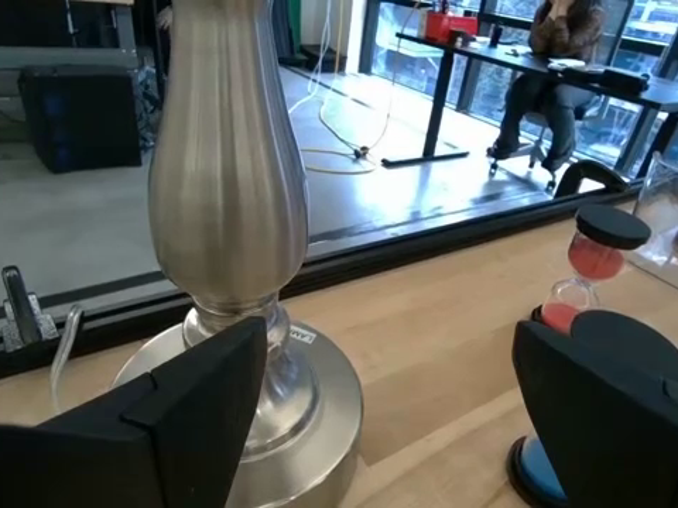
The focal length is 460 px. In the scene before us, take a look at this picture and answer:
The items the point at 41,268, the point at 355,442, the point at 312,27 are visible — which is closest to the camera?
the point at 355,442

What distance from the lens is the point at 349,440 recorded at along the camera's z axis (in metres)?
0.217

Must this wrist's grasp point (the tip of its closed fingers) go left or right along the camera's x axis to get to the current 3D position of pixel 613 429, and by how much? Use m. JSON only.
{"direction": "right", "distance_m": 0.031}

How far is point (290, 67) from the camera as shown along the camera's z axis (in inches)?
199.09

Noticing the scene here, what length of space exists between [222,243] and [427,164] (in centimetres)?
308.4

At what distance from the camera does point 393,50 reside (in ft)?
14.610

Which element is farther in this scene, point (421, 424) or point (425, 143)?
point (425, 143)

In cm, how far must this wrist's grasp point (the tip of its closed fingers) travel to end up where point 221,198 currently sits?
7.1

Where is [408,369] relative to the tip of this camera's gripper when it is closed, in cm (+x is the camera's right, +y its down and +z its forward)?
(3.6, 5.9, 20.2)

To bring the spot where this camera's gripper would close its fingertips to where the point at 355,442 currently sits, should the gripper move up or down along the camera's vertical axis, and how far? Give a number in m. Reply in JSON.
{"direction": "down", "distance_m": 0.072}

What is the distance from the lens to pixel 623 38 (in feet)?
10.351

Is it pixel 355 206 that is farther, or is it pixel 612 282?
pixel 355 206

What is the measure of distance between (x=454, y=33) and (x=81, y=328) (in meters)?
2.624

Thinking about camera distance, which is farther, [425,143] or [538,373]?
[425,143]

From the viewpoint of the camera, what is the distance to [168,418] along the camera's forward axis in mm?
62

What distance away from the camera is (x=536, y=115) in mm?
2709

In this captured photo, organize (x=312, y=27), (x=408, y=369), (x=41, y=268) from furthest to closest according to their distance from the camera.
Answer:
(x=312, y=27), (x=41, y=268), (x=408, y=369)

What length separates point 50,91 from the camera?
215.0cm

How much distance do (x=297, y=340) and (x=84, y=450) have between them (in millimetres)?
220

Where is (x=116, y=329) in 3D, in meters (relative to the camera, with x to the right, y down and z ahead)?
(-0.143, 0.049, 0.295)

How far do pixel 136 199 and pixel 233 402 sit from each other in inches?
92.27

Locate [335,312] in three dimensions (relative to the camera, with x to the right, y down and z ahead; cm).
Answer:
(-0.3, 4.5, 35.4)

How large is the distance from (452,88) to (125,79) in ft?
8.762

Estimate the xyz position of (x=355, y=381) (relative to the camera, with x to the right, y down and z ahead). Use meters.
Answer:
(0.009, 0.071, 0.252)

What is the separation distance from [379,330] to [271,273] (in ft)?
0.642

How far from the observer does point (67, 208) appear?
207.4cm

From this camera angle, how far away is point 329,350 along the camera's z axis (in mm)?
266
